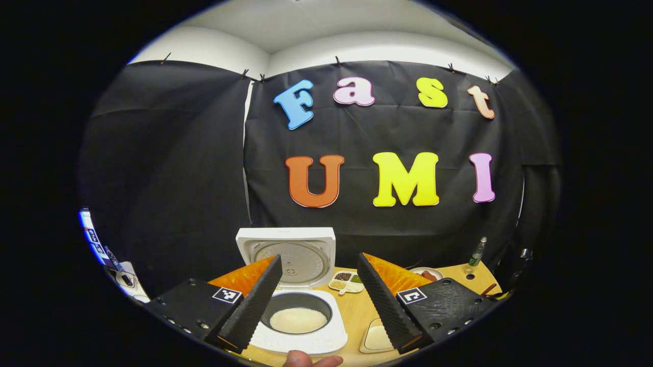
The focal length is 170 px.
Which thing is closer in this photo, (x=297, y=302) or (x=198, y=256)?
(x=297, y=302)

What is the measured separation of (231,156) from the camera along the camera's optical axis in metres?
0.79

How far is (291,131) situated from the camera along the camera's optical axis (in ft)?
2.77

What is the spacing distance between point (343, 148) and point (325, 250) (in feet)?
1.91

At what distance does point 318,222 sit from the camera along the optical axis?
2.667 feet

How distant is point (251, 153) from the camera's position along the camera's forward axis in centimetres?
87.6

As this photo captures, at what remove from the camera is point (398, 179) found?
2.297 ft

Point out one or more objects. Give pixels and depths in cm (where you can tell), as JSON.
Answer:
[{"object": "rice cooker", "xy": [298, 326]}, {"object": "pale shallow container", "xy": [377, 337]}, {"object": "divided dish", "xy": [345, 281], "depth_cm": 56.4}]

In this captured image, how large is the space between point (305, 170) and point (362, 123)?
1.310ft

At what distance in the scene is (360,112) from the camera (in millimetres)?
745

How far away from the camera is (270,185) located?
0.87 metres

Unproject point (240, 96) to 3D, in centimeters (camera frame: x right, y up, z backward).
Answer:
(-54.4, 64.3, -78.1)

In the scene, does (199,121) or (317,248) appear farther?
(199,121)

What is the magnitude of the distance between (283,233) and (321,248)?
3.64 inches

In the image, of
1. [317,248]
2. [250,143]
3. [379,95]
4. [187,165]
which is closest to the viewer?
[317,248]

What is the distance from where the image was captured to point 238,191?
833 millimetres

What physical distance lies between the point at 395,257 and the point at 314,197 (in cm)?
54.8

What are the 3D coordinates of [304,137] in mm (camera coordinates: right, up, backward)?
(-111, 289, -827)
